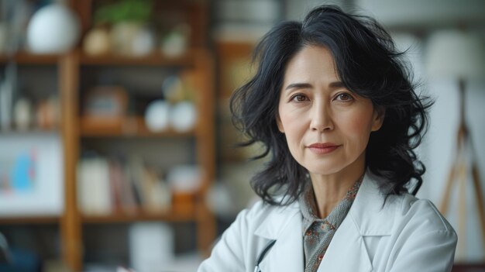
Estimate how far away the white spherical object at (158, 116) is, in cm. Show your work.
Edge pixels: (157, 100), (157, 132)
Real size ≈ 21.6 cm
Size in pixels = 132 − 100 = 32 px
Focal length ≈ 680 px
Distance = focal length × real size ÷ size in pixels = 680 × 21.6 ÷ 32 = 459.0 cm
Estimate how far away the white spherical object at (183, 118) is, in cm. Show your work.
Edge pixels: (183, 101), (183, 132)
Real size ≈ 21.2 cm
Size in pixels = 132 − 101 = 31 px
Distance = focal length × real size ÷ size in pixels = 680 × 21.2 ÷ 31 = 465.0 cm
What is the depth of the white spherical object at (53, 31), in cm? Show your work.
Edge pixels: (27, 28), (80, 28)
Real size ≈ 29.1 cm
Size in pixels = 80 − 27 = 53 px
Distance = focal length × real size ÷ size in pixels = 680 × 29.1 ÷ 53 = 373.4 cm
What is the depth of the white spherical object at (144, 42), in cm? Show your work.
Edge pixels: (143, 28), (143, 56)
Real size ≈ 18.7 cm
Size in pixels = 56 − 28 = 28 px
Distance = focal length × real size ÷ size in pixels = 680 × 18.7 ÷ 28 = 454.1 cm
